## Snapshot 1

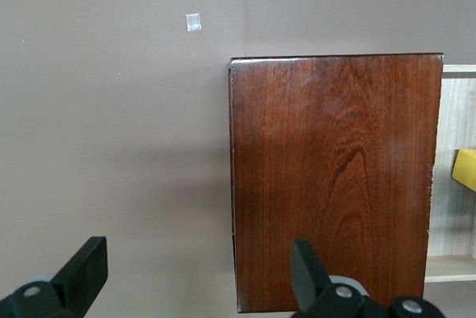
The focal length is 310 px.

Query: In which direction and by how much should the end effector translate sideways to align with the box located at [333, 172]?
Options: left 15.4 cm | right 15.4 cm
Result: right 15.4 cm
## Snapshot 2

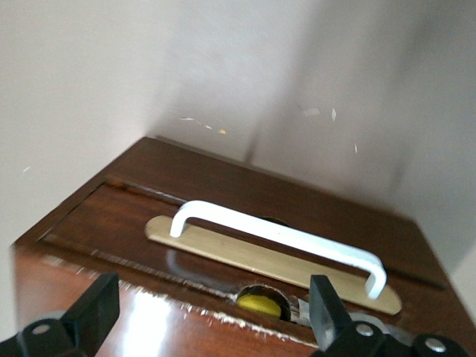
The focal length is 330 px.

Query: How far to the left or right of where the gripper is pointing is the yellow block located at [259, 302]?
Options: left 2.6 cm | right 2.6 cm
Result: right 2.6 cm
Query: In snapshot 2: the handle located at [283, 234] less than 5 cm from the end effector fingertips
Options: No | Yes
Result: No
